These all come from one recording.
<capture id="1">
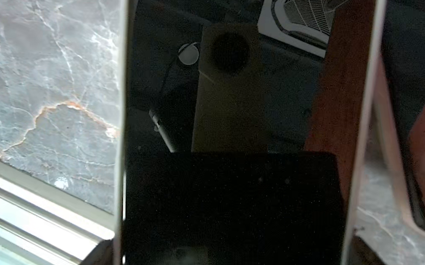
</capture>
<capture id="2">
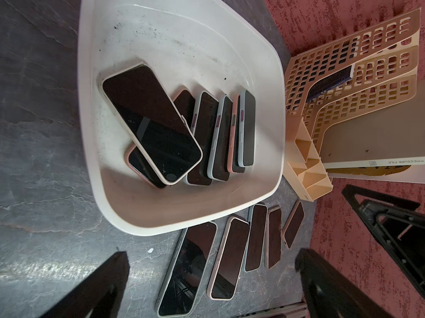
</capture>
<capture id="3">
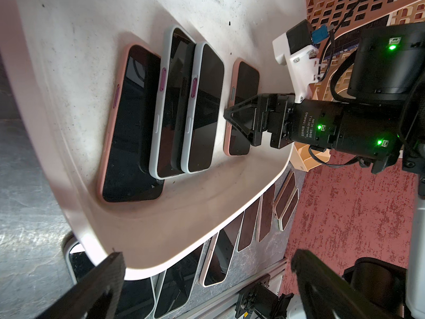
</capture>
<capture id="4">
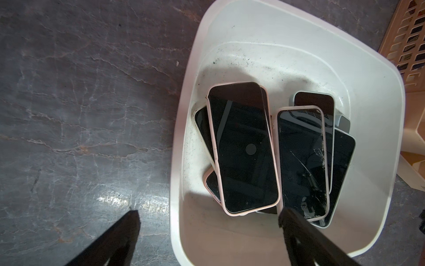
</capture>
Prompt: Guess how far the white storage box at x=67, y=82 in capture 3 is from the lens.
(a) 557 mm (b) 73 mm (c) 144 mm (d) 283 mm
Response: (c)

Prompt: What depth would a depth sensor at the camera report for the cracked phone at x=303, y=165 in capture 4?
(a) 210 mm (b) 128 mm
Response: (a)

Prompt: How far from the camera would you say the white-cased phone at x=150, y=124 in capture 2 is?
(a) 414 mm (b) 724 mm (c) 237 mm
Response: (c)

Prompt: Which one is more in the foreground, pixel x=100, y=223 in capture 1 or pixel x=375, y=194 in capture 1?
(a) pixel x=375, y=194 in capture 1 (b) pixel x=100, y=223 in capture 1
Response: (a)

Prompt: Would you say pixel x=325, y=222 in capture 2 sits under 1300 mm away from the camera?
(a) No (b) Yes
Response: (b)

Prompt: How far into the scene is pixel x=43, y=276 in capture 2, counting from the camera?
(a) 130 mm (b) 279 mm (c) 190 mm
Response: (c)

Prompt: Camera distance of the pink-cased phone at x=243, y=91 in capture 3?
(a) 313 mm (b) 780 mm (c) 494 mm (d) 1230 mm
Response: (a)

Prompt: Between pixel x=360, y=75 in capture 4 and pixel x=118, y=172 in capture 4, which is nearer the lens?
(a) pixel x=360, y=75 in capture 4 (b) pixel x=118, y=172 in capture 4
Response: (b)

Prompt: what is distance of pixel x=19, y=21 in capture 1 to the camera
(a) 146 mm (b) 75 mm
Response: (a)

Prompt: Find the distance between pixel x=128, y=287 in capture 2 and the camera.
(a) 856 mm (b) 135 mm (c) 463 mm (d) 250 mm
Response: (d)

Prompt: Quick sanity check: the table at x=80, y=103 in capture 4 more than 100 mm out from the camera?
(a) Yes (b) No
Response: (a)

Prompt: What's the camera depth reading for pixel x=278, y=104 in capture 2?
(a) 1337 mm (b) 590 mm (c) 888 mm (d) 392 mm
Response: (d)

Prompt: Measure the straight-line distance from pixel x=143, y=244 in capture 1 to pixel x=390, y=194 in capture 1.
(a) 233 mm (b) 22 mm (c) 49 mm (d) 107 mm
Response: (d)

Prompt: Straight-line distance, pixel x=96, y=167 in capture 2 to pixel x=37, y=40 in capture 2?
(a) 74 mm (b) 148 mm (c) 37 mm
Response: (b)

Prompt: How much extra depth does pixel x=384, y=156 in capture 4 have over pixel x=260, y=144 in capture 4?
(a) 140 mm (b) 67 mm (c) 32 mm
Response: (b)

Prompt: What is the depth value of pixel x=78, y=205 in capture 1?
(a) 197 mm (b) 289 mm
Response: (a)

